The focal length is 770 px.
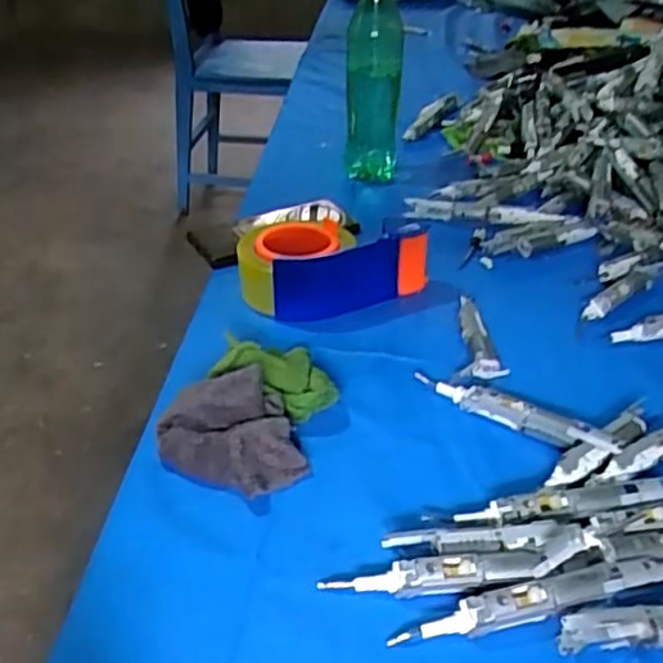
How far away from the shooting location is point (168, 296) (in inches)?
72.57

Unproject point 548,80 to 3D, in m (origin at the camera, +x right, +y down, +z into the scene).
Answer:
(0.268, -0.311, 0.949)

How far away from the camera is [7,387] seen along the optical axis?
1.594 metres

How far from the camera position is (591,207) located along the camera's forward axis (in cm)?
77.2

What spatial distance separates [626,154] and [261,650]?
2.067 feet

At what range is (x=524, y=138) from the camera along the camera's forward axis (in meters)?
0.910

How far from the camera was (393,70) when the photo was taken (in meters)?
0.840

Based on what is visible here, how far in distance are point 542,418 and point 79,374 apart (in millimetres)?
1290

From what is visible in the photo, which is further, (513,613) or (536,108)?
(536,108)

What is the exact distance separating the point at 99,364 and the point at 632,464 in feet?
4.461

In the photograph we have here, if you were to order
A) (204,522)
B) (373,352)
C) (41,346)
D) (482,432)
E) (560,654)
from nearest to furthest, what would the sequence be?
(560,654) < (204,522) < (482,432) < (373,352) < (41,346)

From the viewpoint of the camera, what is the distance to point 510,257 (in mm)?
743

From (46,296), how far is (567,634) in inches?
66.75

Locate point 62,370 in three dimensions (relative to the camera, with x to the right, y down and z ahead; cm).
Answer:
(-58.2, 8.5, 164.7)

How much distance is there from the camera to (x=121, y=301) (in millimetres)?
1854

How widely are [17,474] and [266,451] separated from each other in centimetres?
106.7

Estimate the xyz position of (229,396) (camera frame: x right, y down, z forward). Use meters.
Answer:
(-0.067, 0.042, 0.502)

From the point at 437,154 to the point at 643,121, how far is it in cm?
23.7

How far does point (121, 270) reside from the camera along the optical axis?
196.5cm

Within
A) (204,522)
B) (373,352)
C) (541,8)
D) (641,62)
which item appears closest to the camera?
(204,522)

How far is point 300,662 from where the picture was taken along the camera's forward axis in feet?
1.294

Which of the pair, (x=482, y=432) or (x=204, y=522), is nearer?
(x=204, y=522)
